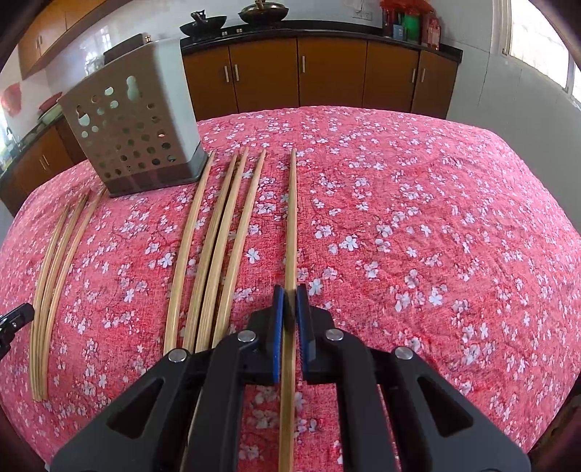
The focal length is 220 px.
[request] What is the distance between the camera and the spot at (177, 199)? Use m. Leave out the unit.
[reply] 0.18
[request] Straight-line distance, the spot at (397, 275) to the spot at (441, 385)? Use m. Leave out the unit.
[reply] 0.09
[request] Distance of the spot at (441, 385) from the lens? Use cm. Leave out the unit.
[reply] 4
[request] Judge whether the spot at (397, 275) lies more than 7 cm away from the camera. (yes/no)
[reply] Yes.
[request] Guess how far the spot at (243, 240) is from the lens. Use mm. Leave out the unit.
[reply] 151
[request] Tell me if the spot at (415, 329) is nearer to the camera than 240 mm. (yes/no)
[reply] Yes.
